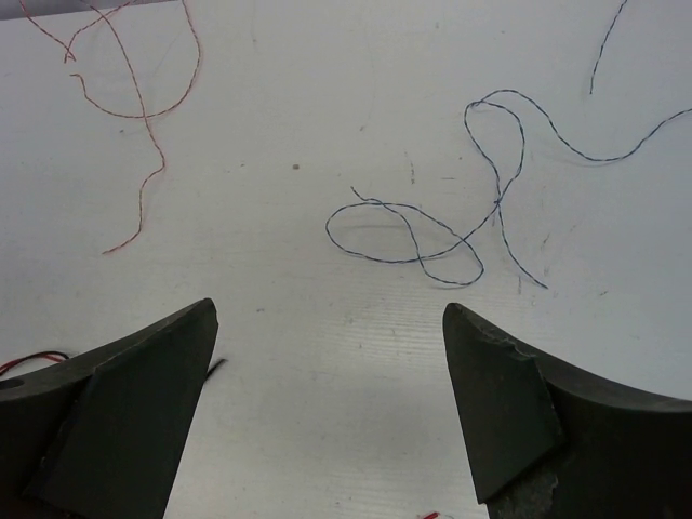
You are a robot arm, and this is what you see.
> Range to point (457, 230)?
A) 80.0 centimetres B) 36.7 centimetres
B
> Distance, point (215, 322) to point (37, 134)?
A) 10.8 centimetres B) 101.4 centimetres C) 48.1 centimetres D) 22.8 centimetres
C
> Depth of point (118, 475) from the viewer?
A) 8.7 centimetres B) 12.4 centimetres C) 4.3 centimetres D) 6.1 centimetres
A
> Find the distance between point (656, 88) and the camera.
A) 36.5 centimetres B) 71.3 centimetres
A
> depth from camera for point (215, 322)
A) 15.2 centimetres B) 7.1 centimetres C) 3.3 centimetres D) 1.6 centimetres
A
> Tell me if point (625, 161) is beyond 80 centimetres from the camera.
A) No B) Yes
A
